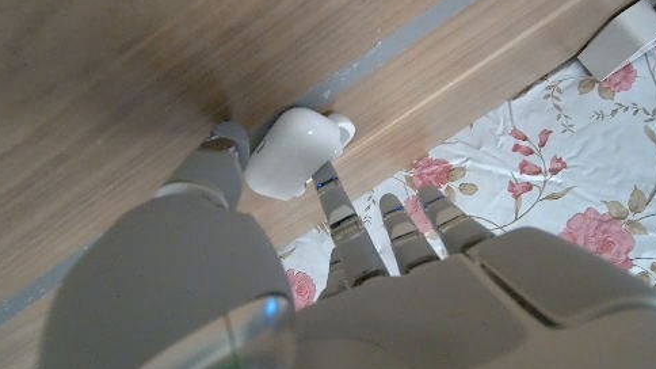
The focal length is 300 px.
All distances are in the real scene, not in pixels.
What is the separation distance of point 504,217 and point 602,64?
0.211 metres

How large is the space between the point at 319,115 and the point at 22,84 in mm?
108

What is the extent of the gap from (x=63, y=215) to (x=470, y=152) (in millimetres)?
412

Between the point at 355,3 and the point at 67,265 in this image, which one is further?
the point at 67,265

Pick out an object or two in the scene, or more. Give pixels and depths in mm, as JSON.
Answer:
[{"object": "white AirPod", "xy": [292, 152], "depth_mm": 161}]

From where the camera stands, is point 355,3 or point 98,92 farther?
point 355,3

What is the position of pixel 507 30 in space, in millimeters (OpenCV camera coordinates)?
(132, -103, 226)

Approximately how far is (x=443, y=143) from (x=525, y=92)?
125mm

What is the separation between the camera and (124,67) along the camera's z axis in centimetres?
9.5

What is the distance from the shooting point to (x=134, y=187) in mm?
143

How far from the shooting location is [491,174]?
15.45 inches

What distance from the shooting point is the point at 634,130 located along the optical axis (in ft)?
1.220

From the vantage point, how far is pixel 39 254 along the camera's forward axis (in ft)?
0.477

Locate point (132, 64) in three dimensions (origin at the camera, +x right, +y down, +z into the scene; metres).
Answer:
(-0.060, -0.033, 0.095)

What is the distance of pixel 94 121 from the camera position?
0.104 m

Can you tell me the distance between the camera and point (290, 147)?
0.159m

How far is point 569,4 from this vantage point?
0.821ft

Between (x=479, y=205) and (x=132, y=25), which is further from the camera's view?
(x=479, y=205)
